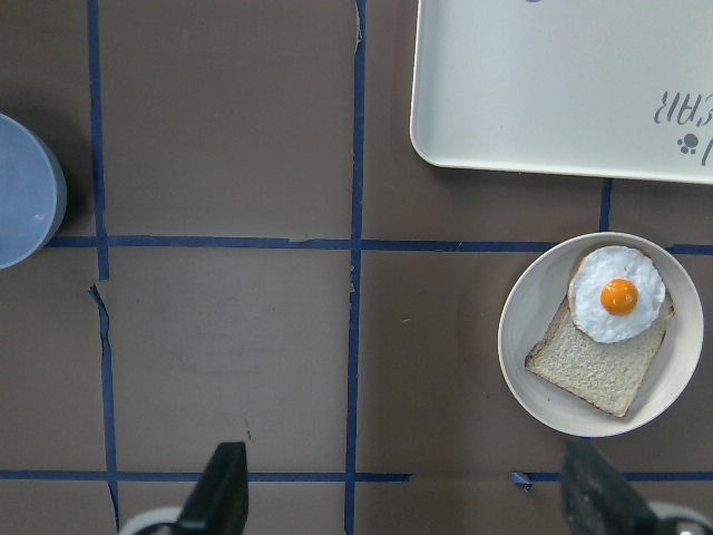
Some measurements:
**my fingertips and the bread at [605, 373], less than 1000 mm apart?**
Yes.

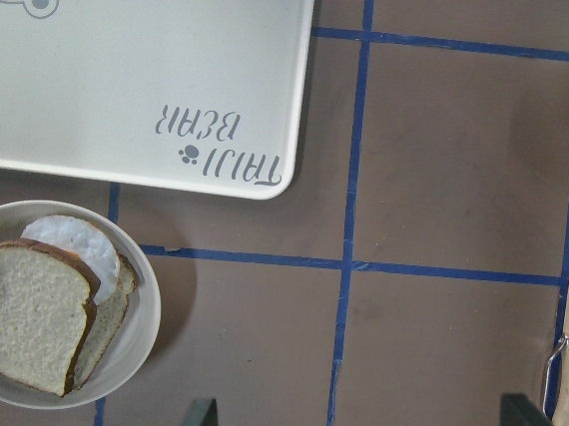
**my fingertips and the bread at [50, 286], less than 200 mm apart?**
No.

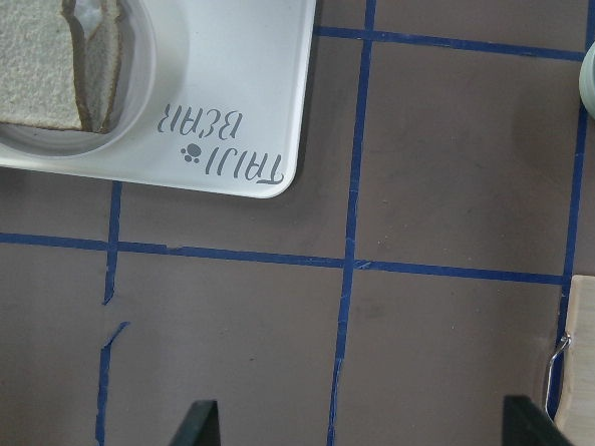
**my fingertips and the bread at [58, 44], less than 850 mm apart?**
Yes.

